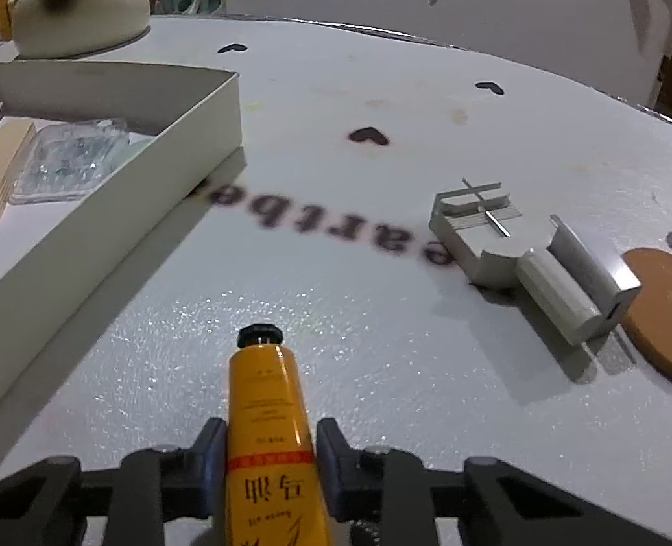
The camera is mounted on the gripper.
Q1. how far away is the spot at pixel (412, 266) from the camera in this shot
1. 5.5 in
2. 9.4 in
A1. 2

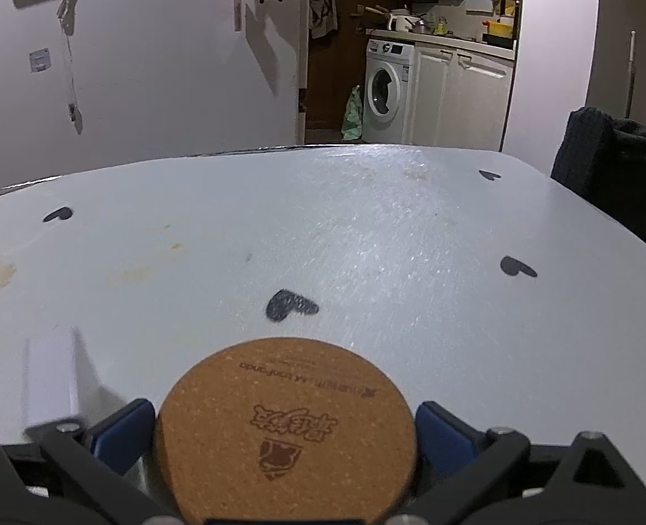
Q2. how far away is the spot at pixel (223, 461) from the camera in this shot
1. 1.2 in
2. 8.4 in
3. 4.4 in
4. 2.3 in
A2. 3

